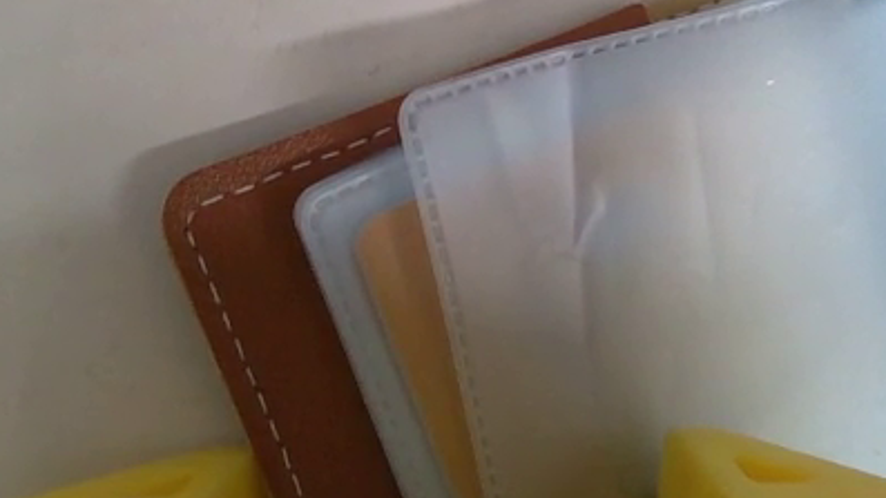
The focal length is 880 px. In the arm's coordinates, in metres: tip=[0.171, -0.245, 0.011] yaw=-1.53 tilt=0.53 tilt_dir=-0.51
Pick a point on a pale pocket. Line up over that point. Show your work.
Pale pocket: at (690, 240)
Going straight down, the gripper lands at: (459, 473)
Gap right in the picture ≈ 0.025 m
Gap up in the picture ≈ 0.024 m
Picture right, in the arm's axes = (cos(yaw), sin(yaw)) = (cos(-1.53), sin(-1.53)) = (0.041, -0.999)
Picture up, in the arm's axes = (-sin(yaw), cos(yaw)) = (0.999, 0.041)
Move = gap right × picture right + gap up × picture up = 0.025 × (0.041, -0.999) + 0.024 × (0.999, 0.041) = (0.025, -0.024) m
Target = tip + move = (0.171, -0.245) + (0.025, -0.024) = (0.196, -0.269) m
Distance to move = √(0.025² + (-0.024)²) = 0.035 m
Lined up already (within 0.02 m)? 0.035 ≥ 0.02, so no
